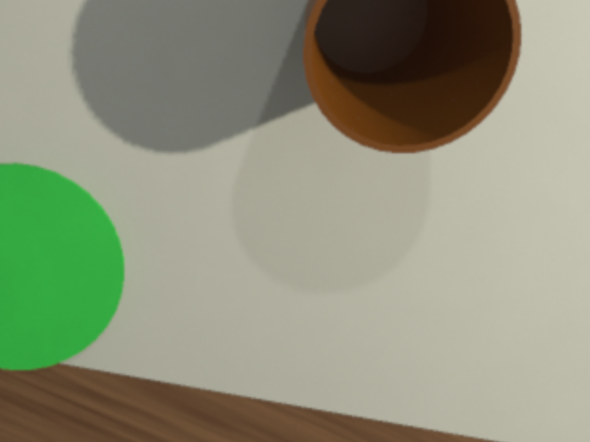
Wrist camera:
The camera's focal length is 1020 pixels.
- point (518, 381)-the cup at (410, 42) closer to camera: cup at (410, 42)
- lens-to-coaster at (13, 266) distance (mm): 466
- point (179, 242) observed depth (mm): 477
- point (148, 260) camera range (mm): 478
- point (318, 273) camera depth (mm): 491
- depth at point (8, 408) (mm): 496
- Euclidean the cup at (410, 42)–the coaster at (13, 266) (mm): 205
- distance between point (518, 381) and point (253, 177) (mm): 171
